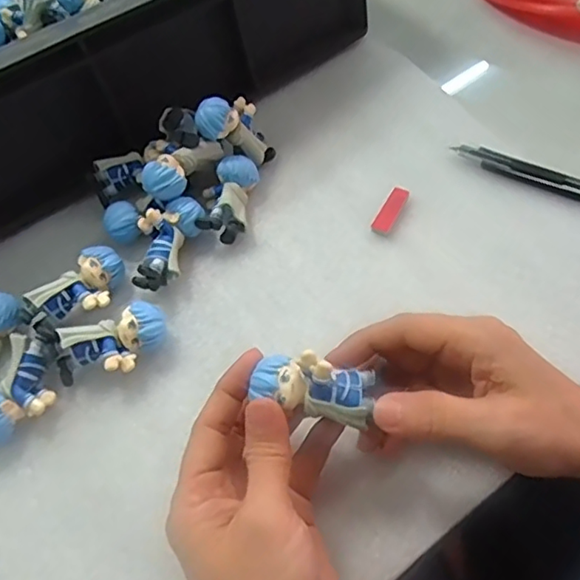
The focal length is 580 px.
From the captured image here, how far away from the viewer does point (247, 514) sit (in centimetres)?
24.1

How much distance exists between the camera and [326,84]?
449 millimetres

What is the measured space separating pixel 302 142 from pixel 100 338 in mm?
195

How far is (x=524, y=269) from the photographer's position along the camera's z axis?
345 mm

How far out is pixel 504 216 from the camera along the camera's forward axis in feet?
1.180

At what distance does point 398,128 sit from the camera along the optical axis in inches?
16.17

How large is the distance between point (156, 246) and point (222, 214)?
0.045 meters

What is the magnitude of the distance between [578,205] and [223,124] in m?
0.241

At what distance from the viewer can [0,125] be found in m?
0.374

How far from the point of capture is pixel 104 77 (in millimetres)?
369

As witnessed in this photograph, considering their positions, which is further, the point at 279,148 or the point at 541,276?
the point at 279,148

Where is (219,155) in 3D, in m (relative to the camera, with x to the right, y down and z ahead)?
(-0.048, -0.093, 0.392)

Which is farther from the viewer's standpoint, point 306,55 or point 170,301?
point 306,55

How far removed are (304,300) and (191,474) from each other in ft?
0.421

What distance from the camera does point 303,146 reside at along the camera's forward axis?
421 millimetres

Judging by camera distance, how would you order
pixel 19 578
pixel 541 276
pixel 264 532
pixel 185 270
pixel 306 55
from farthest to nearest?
pixel 306 55, pixel 185 270, pixel 541 276, pixel 19 578, pixel 264 532

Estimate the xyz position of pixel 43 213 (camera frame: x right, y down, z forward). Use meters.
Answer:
(-0.173, -0.056, 0.423)

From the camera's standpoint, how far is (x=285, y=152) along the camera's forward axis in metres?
0.419

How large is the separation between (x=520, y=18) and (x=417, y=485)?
39.9 cm

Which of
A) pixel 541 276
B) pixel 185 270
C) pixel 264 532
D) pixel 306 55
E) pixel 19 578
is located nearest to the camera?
pixel 264 532

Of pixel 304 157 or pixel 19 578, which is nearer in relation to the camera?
pixel 19 578

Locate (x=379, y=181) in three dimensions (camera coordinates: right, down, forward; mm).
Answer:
(62, -76, 393)

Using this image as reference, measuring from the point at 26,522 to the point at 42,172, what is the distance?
0.217 metres
